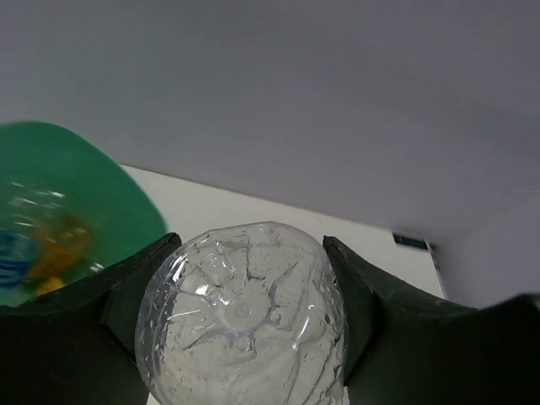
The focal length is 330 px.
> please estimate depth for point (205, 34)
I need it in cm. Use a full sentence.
The range from the camera to point (205, 34) is 42.8 centimetres.
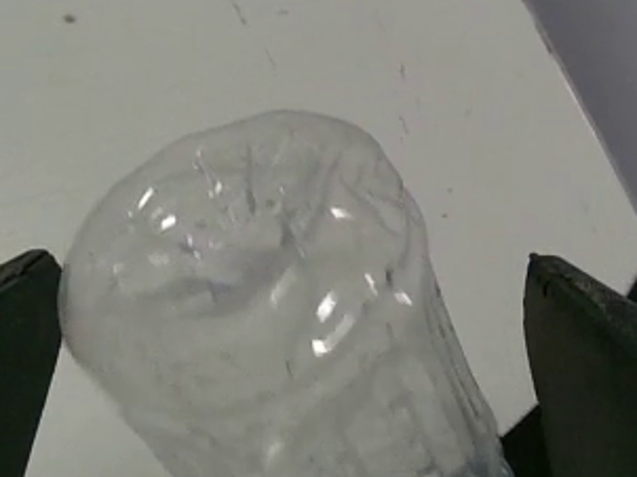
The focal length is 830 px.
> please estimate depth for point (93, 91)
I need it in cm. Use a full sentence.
The range from the camera to point (93, 91) is 45.1 centimetres.
